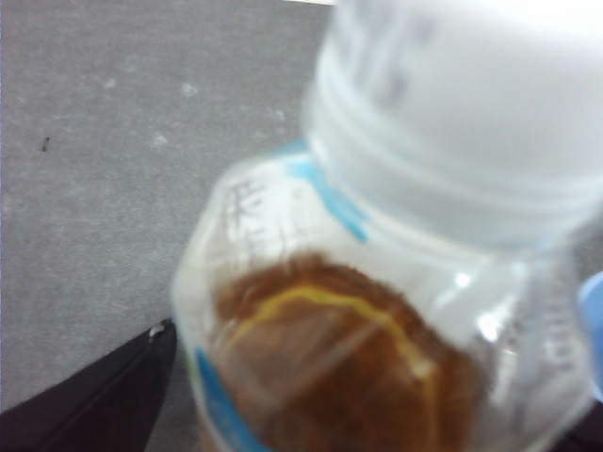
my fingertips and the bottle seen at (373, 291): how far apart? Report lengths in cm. about 14.4 centimeters
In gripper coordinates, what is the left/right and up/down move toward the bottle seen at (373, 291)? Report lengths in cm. 3.9 centimeters to the right; 5.8 centimeters down
